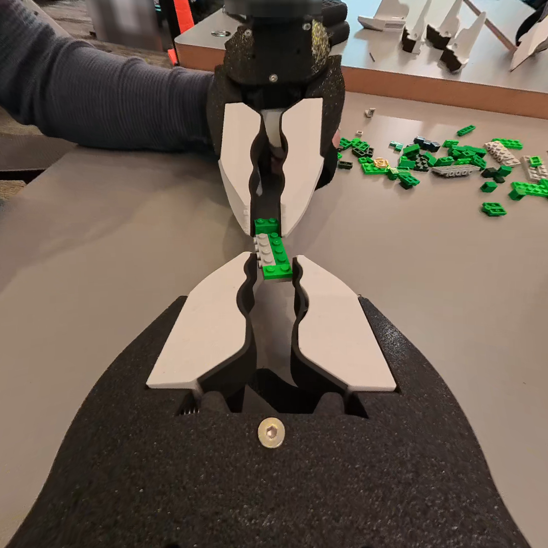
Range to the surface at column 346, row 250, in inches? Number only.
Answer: 8.0
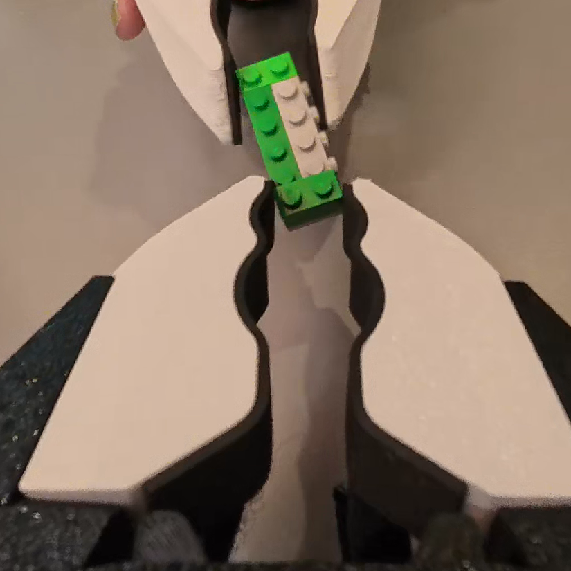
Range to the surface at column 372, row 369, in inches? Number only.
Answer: 3.1
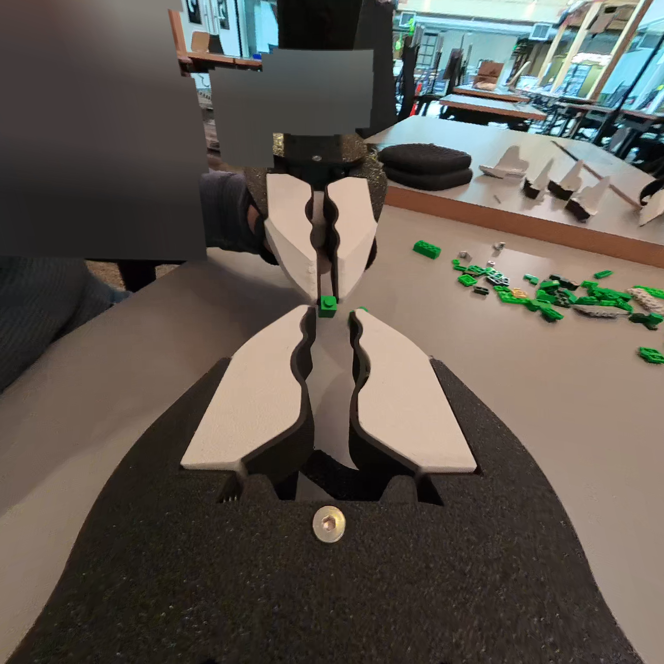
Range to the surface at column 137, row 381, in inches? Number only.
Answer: 7.6
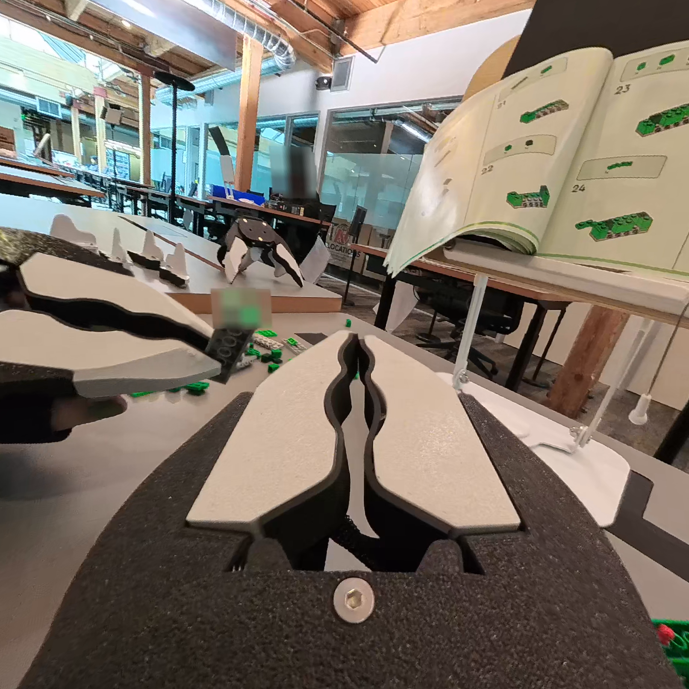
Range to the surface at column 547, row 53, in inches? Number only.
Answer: 12.9
